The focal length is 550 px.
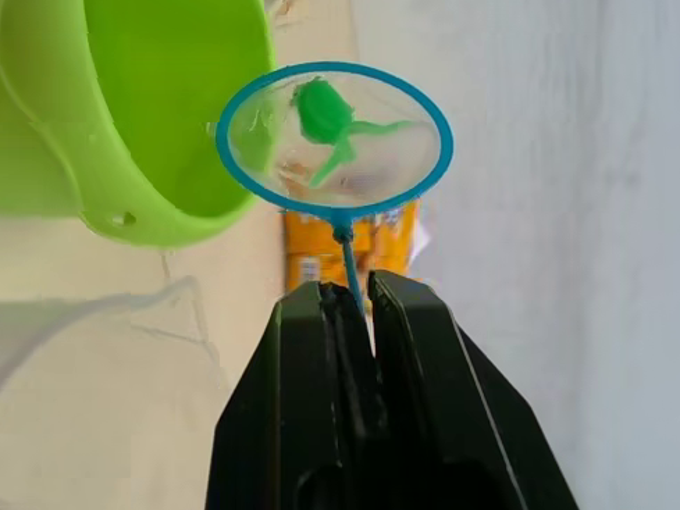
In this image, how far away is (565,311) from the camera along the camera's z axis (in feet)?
2.296

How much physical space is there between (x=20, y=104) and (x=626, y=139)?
629mm

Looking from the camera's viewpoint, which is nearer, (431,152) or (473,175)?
(431,152)

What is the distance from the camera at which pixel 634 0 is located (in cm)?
58.1

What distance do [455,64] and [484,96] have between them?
0.051m

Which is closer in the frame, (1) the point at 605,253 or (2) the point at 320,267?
(2) the point at 320,267

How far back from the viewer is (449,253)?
71.6 centimetres

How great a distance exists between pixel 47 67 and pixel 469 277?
2.099ft

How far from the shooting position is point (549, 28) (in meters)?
0.620

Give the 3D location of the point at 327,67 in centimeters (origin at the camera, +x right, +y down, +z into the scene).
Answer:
(-0.5, -6.8, 20.1)

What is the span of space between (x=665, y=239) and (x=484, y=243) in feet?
0.651

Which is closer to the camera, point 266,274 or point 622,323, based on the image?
point 266,274

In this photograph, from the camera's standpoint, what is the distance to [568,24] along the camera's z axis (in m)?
0.614

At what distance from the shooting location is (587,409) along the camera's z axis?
72.7cm

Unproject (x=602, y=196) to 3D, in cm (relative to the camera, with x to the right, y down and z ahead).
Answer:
(30.2, -6.7, 64.3)

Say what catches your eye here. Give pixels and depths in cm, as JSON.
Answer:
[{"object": "green toy fish", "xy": [323, 111], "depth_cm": 18.7}]

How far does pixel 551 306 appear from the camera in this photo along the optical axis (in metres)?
0.702

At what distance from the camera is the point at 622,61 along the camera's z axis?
1.958ft
